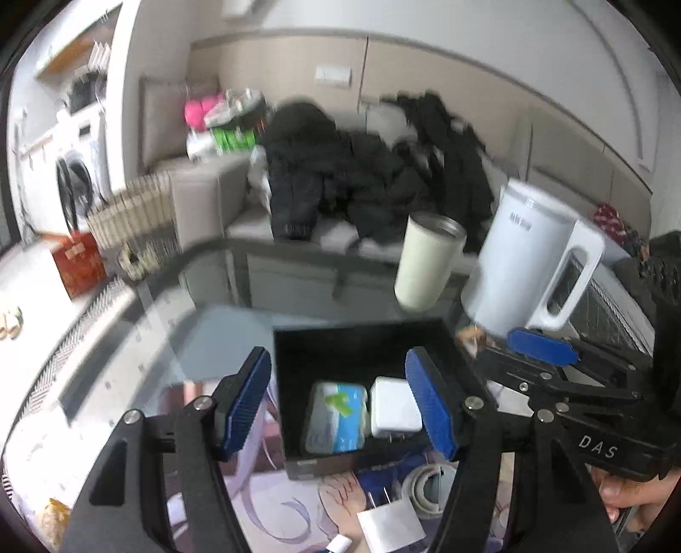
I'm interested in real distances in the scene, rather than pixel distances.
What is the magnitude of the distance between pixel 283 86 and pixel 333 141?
54.5 centimetres

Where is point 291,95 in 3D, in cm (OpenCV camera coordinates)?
(-23.9, -95.8, 107.1)

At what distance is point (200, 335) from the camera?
0.296m

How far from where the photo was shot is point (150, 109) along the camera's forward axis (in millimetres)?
768

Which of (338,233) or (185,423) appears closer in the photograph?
(185,423)

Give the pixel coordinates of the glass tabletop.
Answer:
(141, 340)

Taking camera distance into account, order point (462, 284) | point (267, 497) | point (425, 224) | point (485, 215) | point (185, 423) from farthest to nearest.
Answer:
point (485, 215) → point (462, 284) → point (425, 224) → point (267, 497) → point (185, 423)

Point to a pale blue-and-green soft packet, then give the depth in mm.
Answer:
(339,419), 208 mm

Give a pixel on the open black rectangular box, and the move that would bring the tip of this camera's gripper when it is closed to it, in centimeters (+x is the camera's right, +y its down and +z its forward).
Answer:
[366, 340], offset (2.8, 2.2, 12.1)

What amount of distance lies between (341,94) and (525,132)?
97.5cm

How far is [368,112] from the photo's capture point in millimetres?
899

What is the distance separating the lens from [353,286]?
0.432 m

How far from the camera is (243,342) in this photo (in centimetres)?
29.9

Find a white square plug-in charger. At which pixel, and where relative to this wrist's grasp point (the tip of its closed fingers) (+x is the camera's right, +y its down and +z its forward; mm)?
(394, 409), offset (51, 81, 86)

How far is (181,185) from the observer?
61.9 cm

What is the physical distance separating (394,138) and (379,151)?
0.445 feet

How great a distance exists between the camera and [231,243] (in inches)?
19.76

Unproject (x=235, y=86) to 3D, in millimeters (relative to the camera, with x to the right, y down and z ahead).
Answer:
(-559, -1069, 1038)

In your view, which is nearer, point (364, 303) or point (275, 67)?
point (364, 303)

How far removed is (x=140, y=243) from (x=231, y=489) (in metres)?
0.979

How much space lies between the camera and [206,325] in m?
0.314

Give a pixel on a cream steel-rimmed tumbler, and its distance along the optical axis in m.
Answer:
[430, 260], 0.322 m

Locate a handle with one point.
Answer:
(589, 244)
